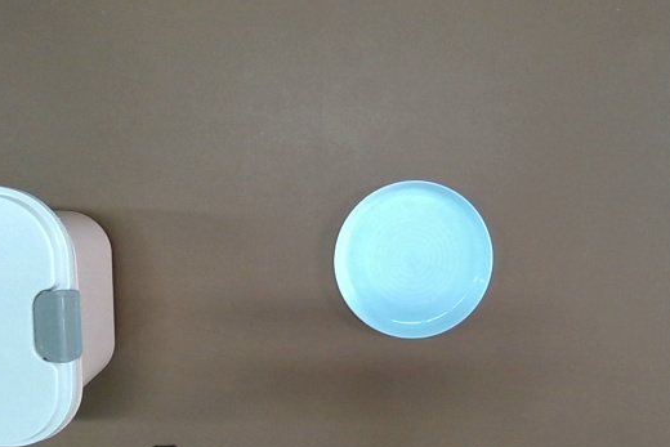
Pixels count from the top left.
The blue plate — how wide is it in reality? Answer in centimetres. 18.7
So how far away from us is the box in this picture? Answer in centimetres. 43.4
